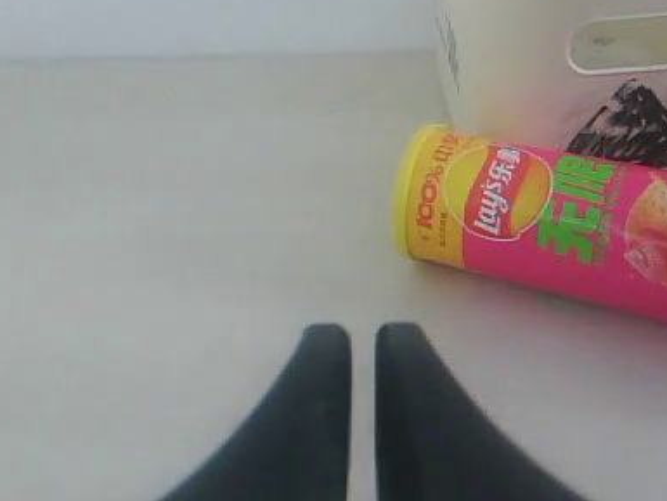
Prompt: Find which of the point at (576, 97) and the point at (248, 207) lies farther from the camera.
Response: Checking the point at (576, 97) against the point at (248, 207), the farther from the camera turns out to be the point at (248, 207).

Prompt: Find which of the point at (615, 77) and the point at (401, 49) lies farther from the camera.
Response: Checking the point at (615, 77) against the point at (401, 49), the farther from the camera turns out to be the point at (401, 49).

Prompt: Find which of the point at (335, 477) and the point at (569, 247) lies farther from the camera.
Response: Checking the point at (335, 477) against the point at (569, 247), the farther from the camera turns out to be the point at (569, 247).

